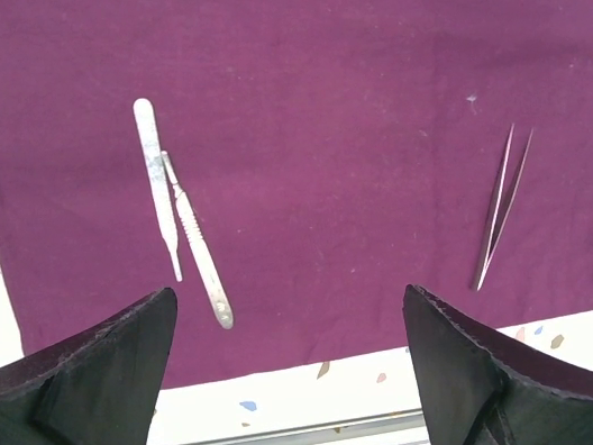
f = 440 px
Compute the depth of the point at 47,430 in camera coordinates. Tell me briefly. It's roughly 7.5 cm from the lens.
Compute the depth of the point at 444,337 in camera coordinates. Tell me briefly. It's roughly 10.4 cm from the lens.
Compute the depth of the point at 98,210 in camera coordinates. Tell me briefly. It's roughly 29.5 cm from the lens.
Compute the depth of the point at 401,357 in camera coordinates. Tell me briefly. It's roughly 36.1 cm from the lens.
